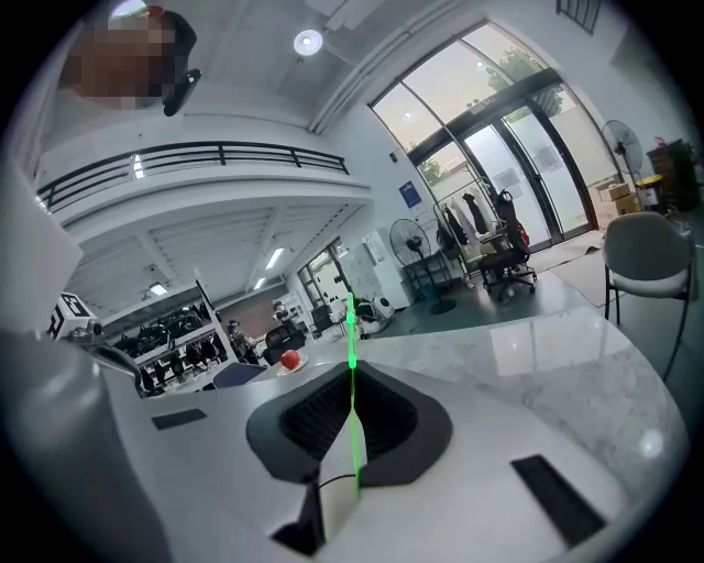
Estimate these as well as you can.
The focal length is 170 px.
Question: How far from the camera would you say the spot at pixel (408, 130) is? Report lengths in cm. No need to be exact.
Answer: ~254 cm

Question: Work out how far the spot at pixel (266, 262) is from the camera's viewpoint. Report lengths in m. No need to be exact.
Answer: ~3.73 m

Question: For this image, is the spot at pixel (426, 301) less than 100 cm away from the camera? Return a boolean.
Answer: False

